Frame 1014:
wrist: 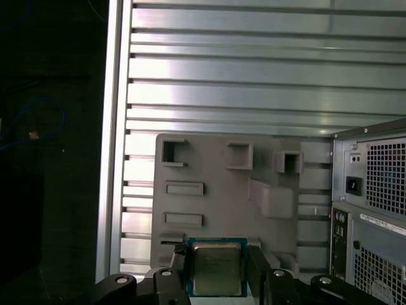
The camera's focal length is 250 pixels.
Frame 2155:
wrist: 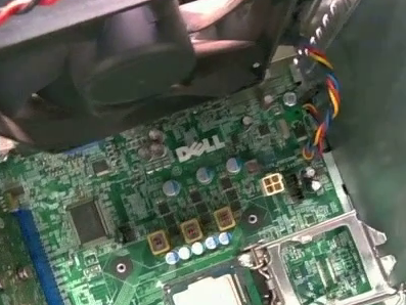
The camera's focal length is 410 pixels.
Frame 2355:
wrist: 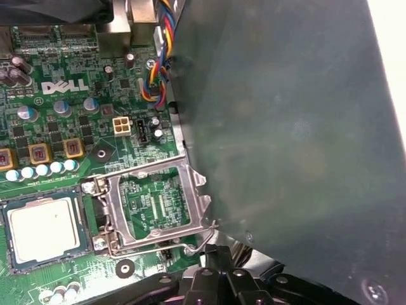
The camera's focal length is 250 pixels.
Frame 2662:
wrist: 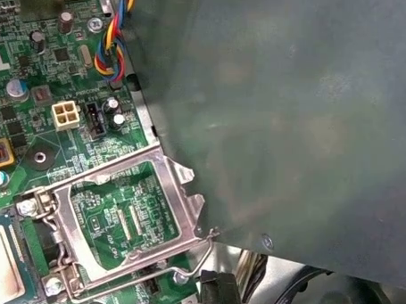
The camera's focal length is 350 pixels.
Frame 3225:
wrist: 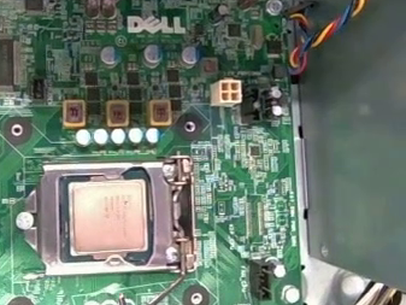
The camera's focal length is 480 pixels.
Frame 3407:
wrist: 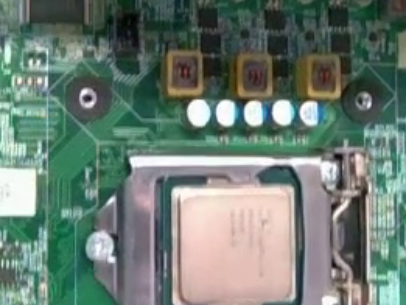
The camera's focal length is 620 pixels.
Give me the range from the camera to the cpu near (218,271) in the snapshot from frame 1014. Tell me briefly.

I'd estimate 149 mm.

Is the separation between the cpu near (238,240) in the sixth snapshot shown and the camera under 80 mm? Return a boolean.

False

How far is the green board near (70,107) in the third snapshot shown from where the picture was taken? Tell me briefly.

158 mm from the camera.

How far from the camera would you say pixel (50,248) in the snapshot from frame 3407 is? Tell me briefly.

155 mm.

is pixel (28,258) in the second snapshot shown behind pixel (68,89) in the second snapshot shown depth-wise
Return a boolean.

True

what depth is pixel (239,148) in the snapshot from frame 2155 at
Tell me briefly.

Somewhere near 225 mm.

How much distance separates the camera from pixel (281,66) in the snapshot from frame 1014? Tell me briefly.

385 mm from the camera.

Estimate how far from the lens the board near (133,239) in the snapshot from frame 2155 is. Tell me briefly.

Depth: 219 mm.

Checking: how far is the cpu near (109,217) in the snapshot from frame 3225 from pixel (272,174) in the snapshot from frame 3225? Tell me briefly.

~78 mm

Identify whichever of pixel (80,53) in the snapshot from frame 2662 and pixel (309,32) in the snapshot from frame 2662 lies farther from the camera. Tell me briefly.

I think pixel (80,53) in the snapshot from frame 2662.

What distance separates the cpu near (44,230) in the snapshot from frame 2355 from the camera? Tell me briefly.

Close to 143 mm.

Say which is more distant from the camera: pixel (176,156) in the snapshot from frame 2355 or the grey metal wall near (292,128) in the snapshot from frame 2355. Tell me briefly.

Looks like pixel (176,156) in the snapshot from frame 2355.

